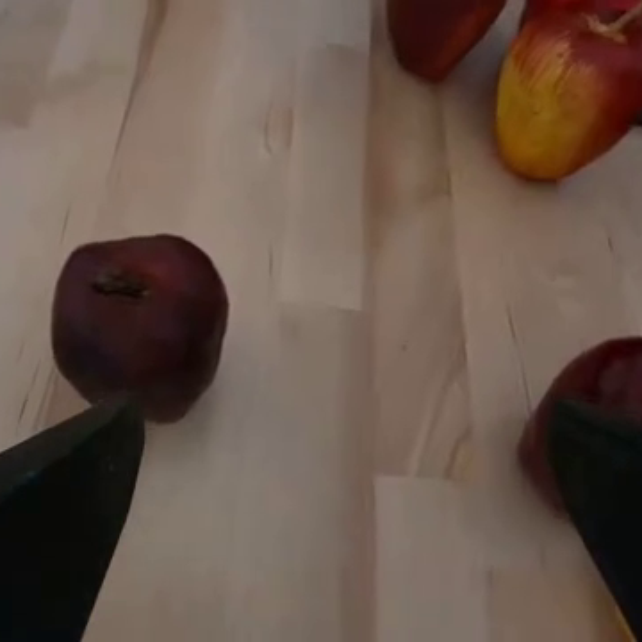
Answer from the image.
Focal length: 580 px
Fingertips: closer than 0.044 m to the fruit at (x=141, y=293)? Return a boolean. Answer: false
